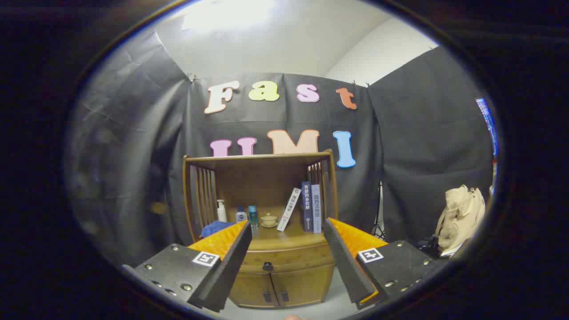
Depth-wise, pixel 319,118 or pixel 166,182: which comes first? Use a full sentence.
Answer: Between pixel 166,182 and pixel 319,118, the nearer to the camera turns out to be pixel 166,182.
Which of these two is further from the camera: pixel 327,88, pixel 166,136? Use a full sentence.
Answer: For pixel 327,88 versus pixel 166,136, the deeper object is pixel 327,88.
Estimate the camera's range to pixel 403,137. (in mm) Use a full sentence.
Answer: Pixel 403,137 appears at a camera distance of 891 millimeters.
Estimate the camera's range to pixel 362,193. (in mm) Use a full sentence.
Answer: The distance between the lens and pixel 362,193 is 967 millimeters.
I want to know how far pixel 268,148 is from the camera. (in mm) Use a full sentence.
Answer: The camera sees pixel 268,148 at a depth of 876 millimeters.
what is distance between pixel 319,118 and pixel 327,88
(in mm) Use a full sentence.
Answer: Between pixel 319,118 and pixel 327,88, the distance is 458 millimeters.
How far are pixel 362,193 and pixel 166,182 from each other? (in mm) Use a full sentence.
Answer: Pixel 362,193 and pixel 166,182 sit about 1361 millimeters from each other.
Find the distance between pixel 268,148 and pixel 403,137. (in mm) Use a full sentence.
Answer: Measured in 3D, the distance from pixel 268,148 to pixel 403,137 is 1076 millimeters.
